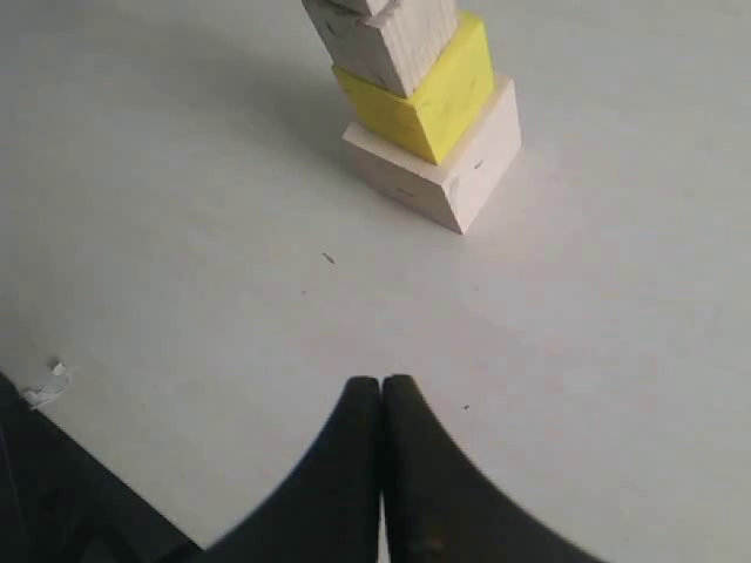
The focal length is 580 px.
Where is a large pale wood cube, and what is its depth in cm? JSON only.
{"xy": [450, 192], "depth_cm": 36.0}
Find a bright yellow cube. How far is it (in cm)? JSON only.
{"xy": [426, 122], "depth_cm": 31.2}
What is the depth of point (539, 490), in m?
0.350
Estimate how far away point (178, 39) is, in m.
0.582
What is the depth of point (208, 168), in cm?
51.5
